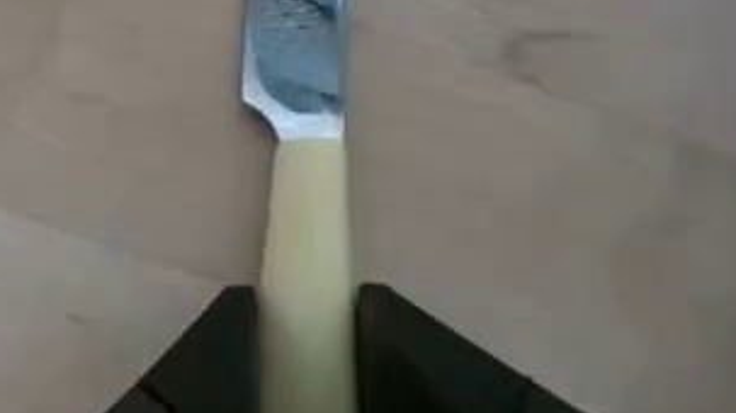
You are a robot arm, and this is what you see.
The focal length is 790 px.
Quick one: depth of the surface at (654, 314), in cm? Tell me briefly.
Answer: The surface at (654, 314) has a depth from the camera of 12.5 centimetres.
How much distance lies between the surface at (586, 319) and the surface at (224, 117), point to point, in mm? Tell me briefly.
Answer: Measured in 3D, the distance from the surface at (586, 319) to the surface at (224, 117) is 60 millimetres.
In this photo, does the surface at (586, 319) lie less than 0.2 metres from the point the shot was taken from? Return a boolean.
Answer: true
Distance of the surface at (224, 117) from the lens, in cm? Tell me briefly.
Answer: Looking through the camera, the surface at (224, 117) is about 10.2 centimetres away.
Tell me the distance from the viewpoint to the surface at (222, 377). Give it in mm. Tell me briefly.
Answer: The surface at (222, 377) sits 74 millimetres from the camera.
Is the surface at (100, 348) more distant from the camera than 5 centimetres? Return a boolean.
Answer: true
